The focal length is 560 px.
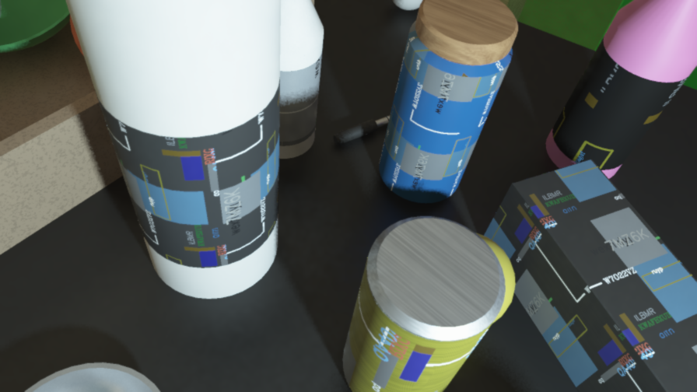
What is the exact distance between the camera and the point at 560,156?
473mm

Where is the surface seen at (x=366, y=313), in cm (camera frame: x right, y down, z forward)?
(0.9, 5.7, 27.1)

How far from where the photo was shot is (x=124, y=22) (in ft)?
0.67

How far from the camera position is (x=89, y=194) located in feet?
1.34

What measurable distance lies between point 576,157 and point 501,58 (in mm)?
165

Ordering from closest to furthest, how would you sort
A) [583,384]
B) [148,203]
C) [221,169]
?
[221,169] < [148,203] < [583,384]

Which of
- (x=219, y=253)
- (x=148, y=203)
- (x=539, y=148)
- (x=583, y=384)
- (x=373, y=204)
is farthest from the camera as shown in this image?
(x=539, y=148)

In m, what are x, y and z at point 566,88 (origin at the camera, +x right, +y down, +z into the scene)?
(0.211, -0.104, 0.545)

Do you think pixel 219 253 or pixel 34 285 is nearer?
pixel 219 253

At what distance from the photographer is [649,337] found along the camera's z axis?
30.9cm

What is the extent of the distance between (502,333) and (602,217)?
0.10m

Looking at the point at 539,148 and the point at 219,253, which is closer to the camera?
the point at 219,253

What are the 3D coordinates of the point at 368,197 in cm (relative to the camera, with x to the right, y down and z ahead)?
(1.5, 0.1, 43.8)

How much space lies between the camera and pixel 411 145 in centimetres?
39.0

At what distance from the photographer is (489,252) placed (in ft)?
0.89

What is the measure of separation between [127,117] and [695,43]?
1.160 ft

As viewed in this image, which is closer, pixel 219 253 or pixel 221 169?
pixel 221 169

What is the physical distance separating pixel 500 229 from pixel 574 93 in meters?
0.14

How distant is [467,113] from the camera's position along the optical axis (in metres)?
0.36

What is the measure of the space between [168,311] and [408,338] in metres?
0.18

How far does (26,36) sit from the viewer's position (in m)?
0.48

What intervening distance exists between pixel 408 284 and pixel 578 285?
0.14 metres

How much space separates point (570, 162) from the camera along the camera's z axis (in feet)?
1.53
